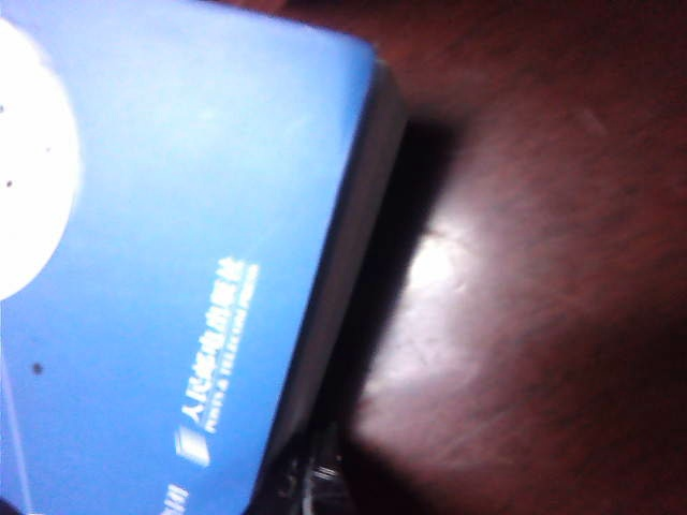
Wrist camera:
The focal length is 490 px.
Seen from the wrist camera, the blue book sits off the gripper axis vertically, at 6 cm up.
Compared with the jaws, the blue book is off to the left.
